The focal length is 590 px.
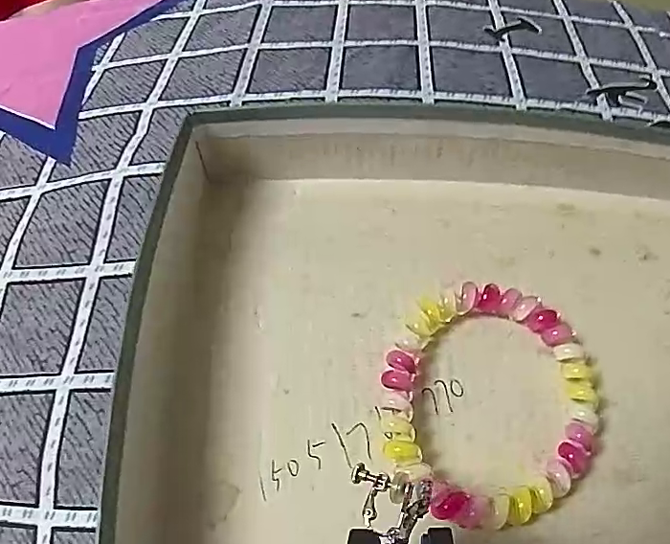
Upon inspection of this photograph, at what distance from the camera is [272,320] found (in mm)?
176

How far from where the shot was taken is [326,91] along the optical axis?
241 millimetres

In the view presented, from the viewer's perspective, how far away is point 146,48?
27.3 centimetres

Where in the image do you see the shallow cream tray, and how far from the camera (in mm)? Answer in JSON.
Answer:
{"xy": [301, 238], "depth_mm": 194}

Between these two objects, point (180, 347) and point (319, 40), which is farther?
point (319, 40)

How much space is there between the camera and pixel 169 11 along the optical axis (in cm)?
29.3

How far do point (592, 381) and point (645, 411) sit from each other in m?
0.02

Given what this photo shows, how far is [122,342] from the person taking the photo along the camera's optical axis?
14.0cm

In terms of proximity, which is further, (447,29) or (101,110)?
(447,29)

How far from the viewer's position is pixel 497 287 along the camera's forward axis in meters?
0.17

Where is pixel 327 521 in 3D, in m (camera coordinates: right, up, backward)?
(-0.003, -0.063, -0.142)

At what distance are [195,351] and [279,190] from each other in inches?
2.62

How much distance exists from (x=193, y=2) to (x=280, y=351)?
22.4cm

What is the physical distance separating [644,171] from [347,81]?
0.12 meters

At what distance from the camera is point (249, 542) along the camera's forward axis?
13.9 centimetres

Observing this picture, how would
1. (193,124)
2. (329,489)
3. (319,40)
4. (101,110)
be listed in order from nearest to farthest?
(329,489), (193,124), (101,110), (319,40)

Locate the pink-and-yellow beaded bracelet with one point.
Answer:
(495, 406)

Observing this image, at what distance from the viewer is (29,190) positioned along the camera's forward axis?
22.1 centimetres

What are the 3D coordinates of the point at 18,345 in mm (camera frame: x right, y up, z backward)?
(-109, -20, -181)
